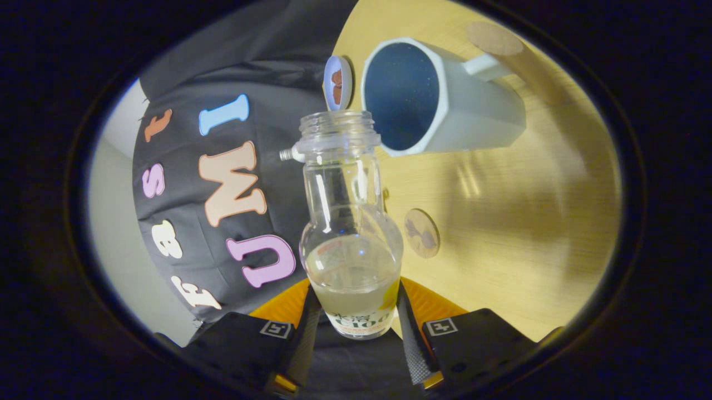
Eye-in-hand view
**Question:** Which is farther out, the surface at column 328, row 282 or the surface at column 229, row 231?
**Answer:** the surface at column 229, row 231

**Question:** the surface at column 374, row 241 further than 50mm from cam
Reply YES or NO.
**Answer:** YES

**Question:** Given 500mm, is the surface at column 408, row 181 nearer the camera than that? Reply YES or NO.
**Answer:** YES

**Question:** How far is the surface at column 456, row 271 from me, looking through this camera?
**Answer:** 243mm

